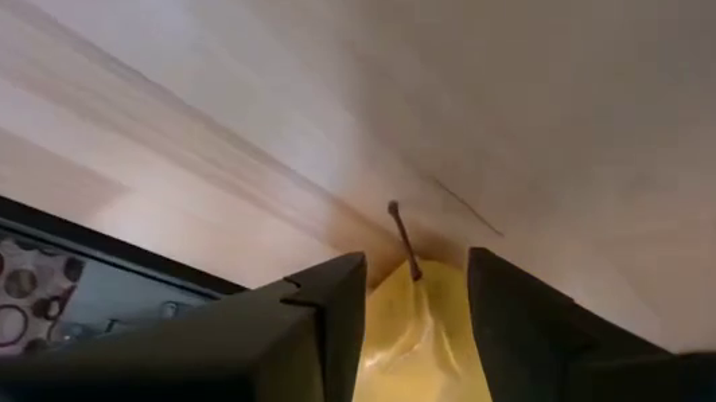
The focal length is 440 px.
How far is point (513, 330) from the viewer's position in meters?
0.079

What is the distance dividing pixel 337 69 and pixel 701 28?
53 mm

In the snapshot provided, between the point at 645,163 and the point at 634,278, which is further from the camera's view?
the point at 634,278

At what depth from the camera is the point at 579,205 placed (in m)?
0.099

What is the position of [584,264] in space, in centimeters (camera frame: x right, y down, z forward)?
(6.7, 1.9, 12.5)

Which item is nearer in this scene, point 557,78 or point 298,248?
point 557,78

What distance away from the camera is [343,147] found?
9.3 centimetres

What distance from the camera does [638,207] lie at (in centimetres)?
9.8

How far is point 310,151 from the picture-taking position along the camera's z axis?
0.315 feet

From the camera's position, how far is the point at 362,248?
0.137 metres

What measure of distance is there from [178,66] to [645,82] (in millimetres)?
78

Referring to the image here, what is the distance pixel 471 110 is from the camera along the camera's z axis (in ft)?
0.254

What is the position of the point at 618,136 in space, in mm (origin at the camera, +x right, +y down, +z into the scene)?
(48, -12, 78)

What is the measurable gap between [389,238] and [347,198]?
0.024 m

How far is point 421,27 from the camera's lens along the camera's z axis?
0.063m

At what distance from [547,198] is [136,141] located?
96 mm

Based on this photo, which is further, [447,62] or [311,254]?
[311,254]

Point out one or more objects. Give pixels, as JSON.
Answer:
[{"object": "yellow pear", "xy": [416, 346]}]
